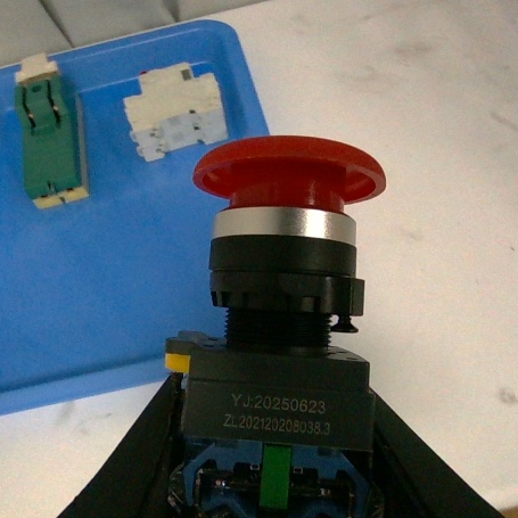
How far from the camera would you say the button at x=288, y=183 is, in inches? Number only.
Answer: 3.1
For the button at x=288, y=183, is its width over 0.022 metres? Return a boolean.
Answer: False
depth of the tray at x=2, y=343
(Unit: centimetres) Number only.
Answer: 33.0
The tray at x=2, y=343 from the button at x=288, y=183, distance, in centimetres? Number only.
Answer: 30.9
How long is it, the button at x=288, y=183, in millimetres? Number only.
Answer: 34
